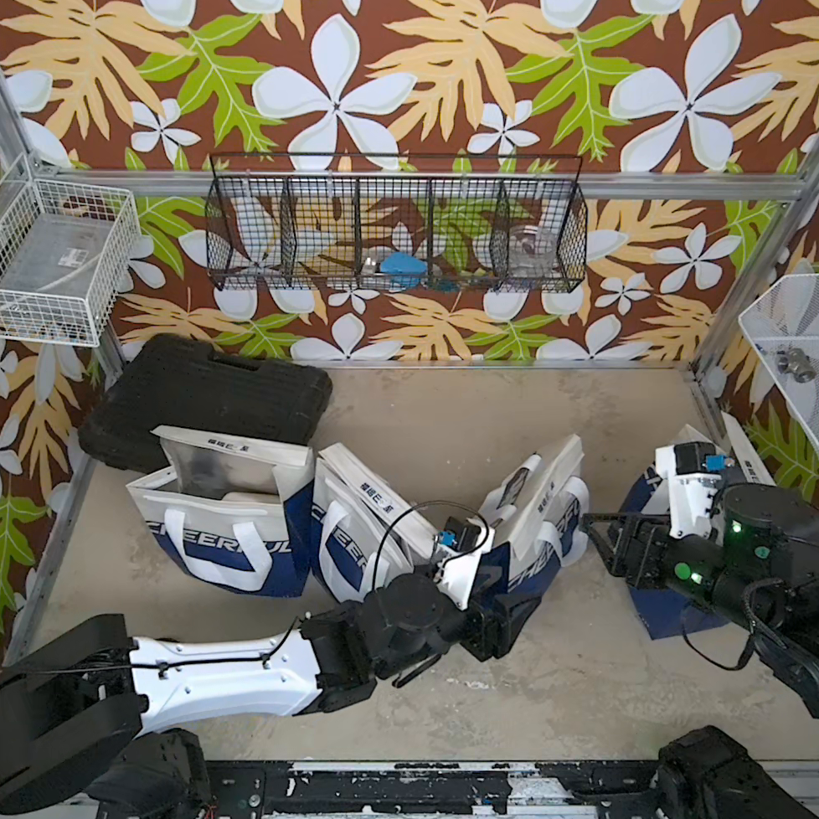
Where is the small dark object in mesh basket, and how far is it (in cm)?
(795, 361), 86.4 cm
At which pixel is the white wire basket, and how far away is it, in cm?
(44, 260), 86.4 cm
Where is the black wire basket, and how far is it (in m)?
(323, 223), 0.996 m
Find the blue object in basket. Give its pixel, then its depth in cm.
(402, 268), 96.1 cm
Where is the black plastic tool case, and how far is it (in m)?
(172, 383), 1.122 m
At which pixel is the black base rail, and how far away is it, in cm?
(557, 796), 77.3 cm
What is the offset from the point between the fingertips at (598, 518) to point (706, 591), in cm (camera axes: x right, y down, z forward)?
5.1, 4.6, -12.9
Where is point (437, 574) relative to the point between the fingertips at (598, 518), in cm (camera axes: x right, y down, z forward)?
-18.1, 5.5, -2.5
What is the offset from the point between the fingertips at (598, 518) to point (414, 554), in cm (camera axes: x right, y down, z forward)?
-20.5, 3.8, -0.8
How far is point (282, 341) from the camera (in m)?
1.23
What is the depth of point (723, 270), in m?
1.11
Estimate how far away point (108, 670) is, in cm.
47.9
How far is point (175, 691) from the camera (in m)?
0.46
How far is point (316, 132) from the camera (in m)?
0.91
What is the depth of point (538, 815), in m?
0.75
